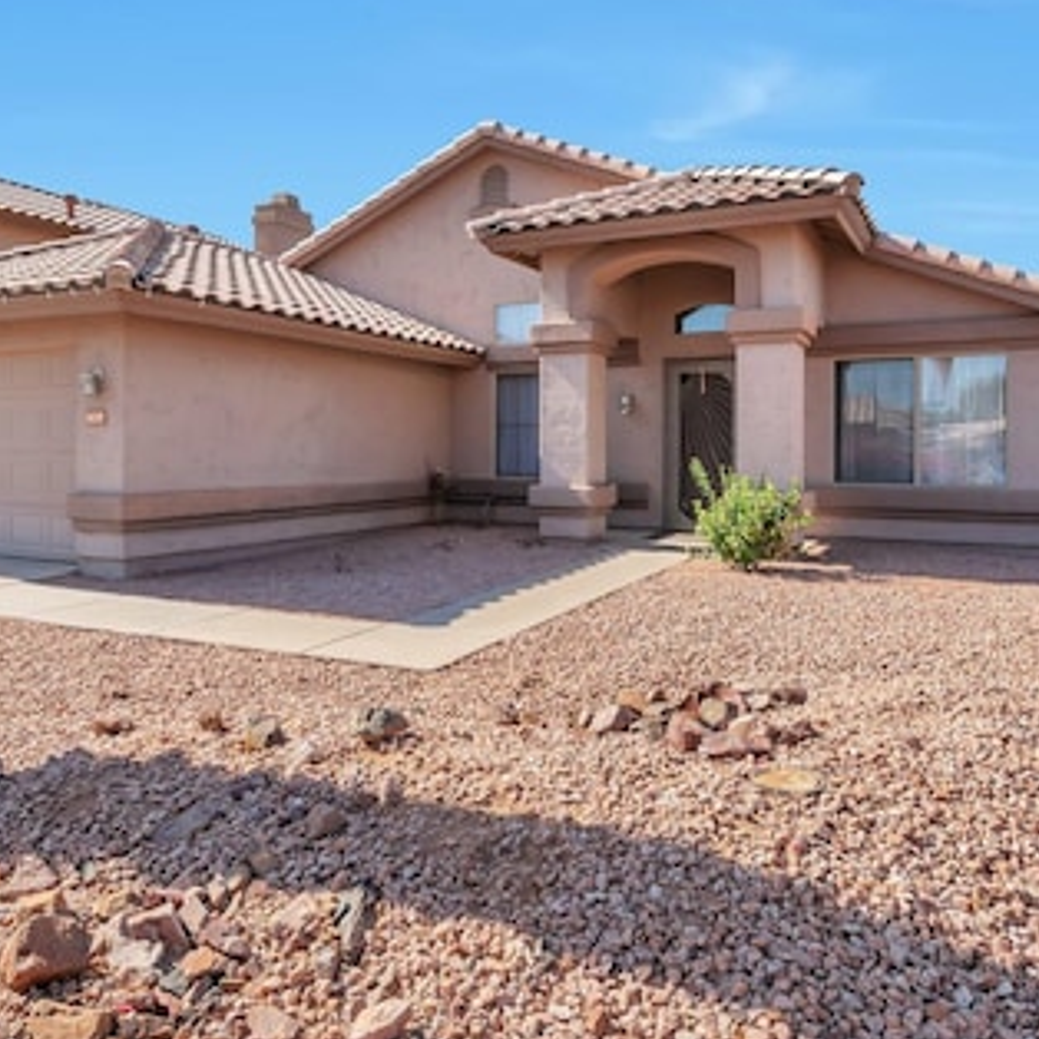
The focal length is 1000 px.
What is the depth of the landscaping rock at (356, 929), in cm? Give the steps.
Edges: (361, 883), (346, 965)
Real size ≈ 31.0 cm
Size in the image = √((361 - 346)² + (965 - 883)²) = 83 px
Depth = focal length · real size / size in the image = 1000 · 31.0 / 83 = 373.5 cm
